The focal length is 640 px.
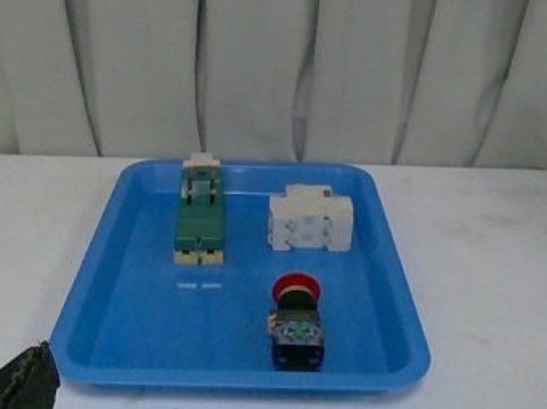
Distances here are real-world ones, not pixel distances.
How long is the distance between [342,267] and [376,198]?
88 mm

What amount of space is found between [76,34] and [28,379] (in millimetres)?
650

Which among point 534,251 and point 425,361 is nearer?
point 425,361

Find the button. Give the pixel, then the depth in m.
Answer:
(297, 323), 0.463 m

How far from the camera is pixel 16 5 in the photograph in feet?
2.091

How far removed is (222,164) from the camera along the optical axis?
0.685m

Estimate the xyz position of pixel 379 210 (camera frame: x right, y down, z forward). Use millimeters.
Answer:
(99, 6, 609)

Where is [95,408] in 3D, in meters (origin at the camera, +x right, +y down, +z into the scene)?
(-0.121, 0.139, 0.428)

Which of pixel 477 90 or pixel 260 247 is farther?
pixel 477 90

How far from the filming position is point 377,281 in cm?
54.0

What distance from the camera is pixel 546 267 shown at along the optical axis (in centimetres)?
60.0

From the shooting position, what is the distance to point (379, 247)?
0.559 m

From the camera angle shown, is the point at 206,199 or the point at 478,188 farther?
the point at 478,188

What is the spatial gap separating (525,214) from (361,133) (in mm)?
195

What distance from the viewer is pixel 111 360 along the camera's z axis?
0.468 meters

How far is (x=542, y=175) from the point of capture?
0.760m

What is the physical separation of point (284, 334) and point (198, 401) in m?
0.076

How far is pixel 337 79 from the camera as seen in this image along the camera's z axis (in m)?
0.692
